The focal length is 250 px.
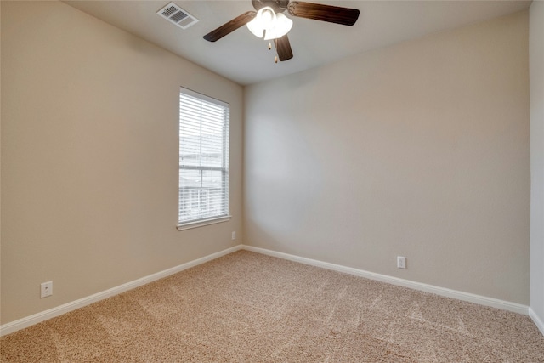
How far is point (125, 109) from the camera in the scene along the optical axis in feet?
8.07

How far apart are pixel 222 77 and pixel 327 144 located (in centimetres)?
178

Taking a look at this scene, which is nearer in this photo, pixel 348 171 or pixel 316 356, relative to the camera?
pixel 316 356

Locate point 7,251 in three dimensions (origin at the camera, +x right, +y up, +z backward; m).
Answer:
(-1.91, -0.50, -1.79)

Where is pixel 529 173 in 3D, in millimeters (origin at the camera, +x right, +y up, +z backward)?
(2154, 64, -2072)

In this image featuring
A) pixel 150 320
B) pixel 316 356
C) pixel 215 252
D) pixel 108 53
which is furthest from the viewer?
pixel 215 252

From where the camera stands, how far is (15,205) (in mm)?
1818

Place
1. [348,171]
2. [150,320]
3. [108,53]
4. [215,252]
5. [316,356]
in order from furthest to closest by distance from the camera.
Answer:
[215,252], [348,171], [108,53], [150,320], [316,356]

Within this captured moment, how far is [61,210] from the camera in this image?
205 cm

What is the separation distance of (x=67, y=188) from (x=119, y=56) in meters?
1.33

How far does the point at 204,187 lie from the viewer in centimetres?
335

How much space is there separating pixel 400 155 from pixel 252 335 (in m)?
2.21

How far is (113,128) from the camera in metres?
2.38

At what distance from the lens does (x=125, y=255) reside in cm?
248

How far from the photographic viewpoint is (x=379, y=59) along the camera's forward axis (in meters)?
2.74

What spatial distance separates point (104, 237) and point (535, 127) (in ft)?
12.5

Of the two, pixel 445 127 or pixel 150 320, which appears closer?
pixel 150 320

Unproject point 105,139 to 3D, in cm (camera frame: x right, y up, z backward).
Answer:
(-156, 39, -232)

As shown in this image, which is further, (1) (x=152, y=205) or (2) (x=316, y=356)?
(1) (x=152, y=205)

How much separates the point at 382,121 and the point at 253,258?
240cm

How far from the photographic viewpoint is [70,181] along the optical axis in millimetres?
2096

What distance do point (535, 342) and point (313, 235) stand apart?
203 centimetres

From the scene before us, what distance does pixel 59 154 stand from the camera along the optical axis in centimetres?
203
